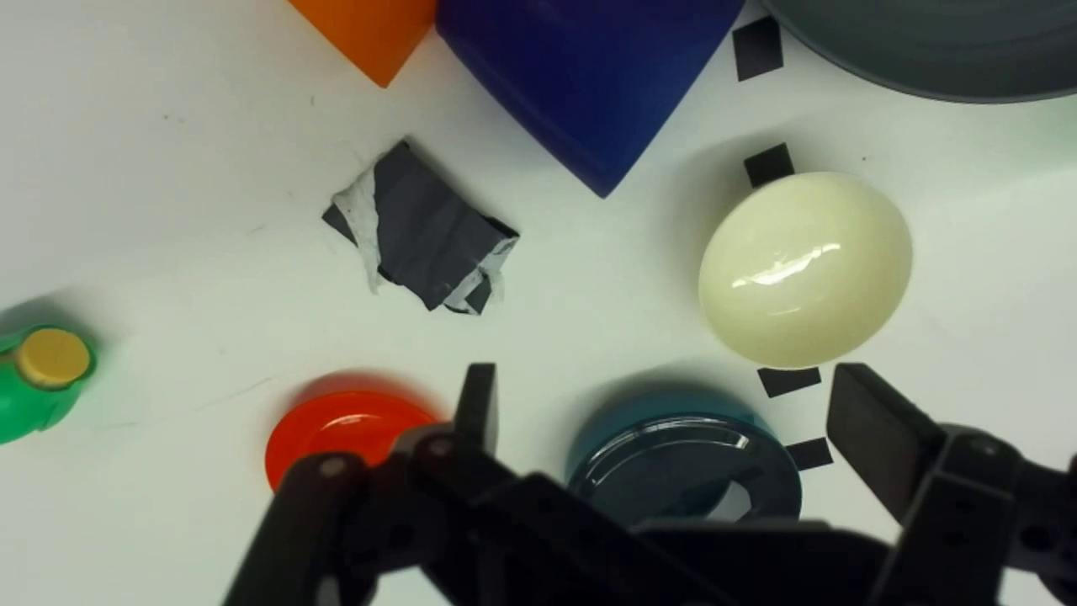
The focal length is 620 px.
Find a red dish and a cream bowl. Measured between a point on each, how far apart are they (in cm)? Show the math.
Red dish: at (349, 433), depth ≈ 29.8 cm
Cream bowl: at (807, 269), depth ≈ 25.8 cm
Gap across the image ≈ 21.8 cm
Depth gap = 29.8 - 25.8 = 4.0 cm
Straight-line distance = √(gap across the image² + depth gap²) = √(21.8² + 4.0²) = 22.2 cm
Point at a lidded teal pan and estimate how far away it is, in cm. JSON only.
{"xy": [690, 471], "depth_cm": 28.7}
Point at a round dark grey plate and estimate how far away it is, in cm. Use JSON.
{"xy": [951, 59], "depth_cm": 22.3}
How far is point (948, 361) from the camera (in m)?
0.29
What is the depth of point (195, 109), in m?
0.25
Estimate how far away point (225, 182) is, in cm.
26.1
